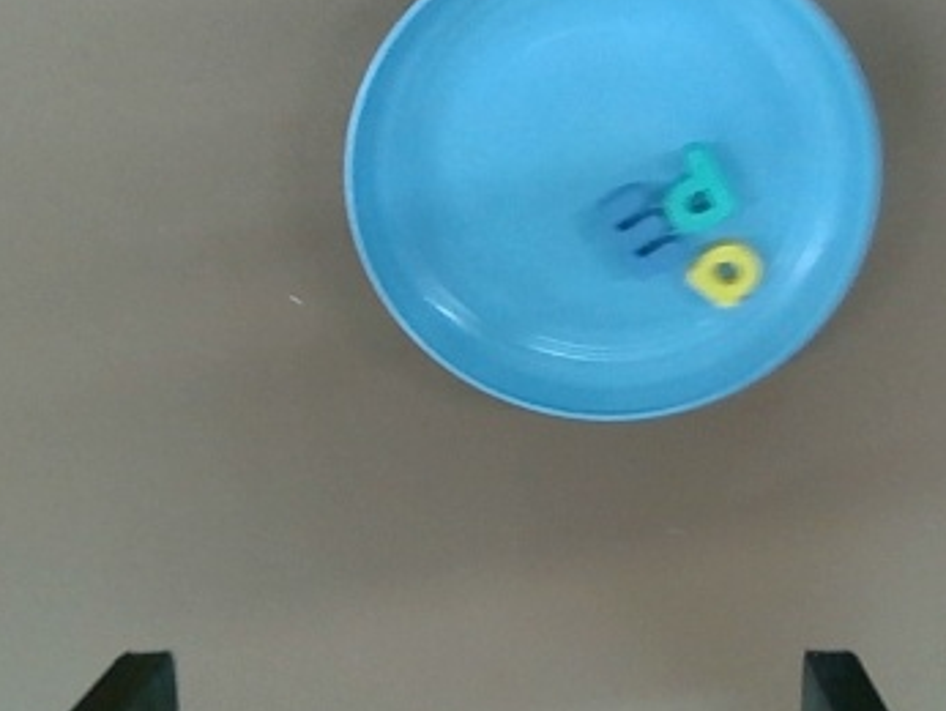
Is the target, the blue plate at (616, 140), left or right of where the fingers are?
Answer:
Right
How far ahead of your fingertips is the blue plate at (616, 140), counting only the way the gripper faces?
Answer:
25.0 cm
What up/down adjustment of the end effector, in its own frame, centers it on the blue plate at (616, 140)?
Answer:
9.2 cm up
